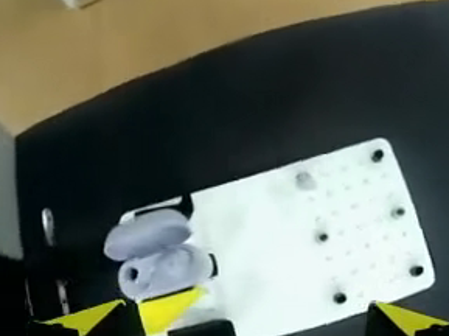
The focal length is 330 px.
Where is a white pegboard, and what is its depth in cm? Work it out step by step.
Position in the image: (316, 231)
Edges: (251, 176), (298, 332)
Span in pixels = √((298 − 251)² + (332 − 176)²) = 163 px
Physical span ≈ 16.1 cm
Depth = focal length × physical span ÷ span in pixels = 330 × 16.1 ÷ 163 = 32.6 cm
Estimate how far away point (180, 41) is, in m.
1.334
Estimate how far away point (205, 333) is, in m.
0.277
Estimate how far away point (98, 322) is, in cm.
8.4
